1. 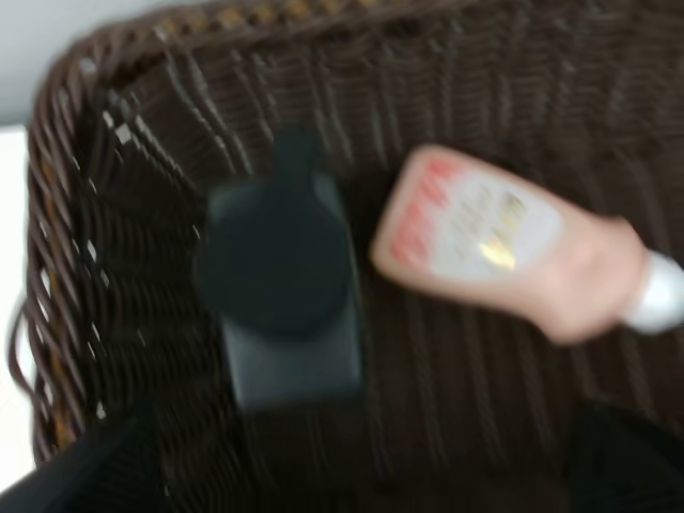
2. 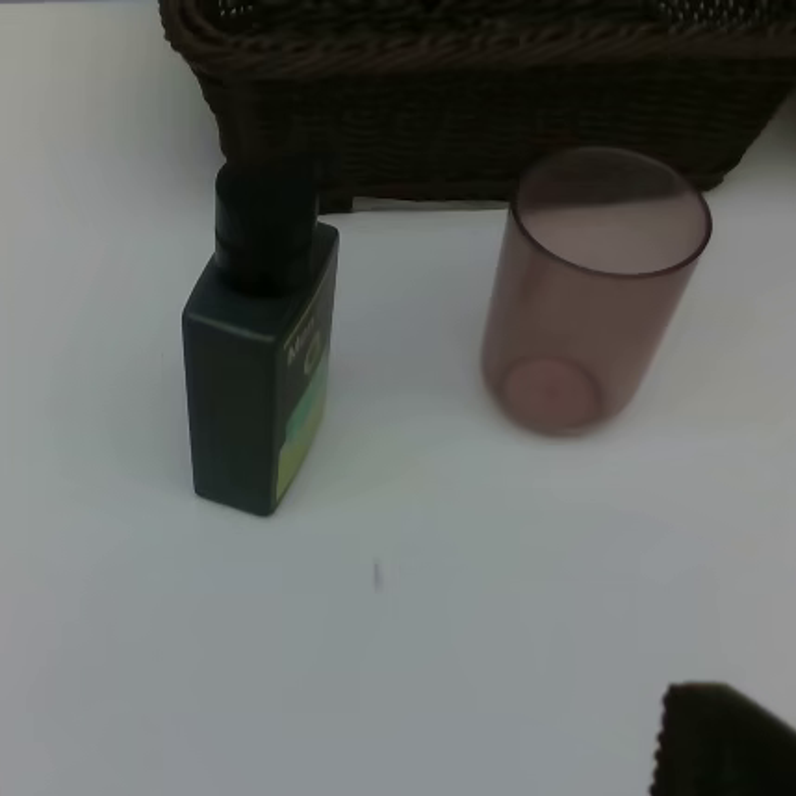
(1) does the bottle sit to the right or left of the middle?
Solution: left
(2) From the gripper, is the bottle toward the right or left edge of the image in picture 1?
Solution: right
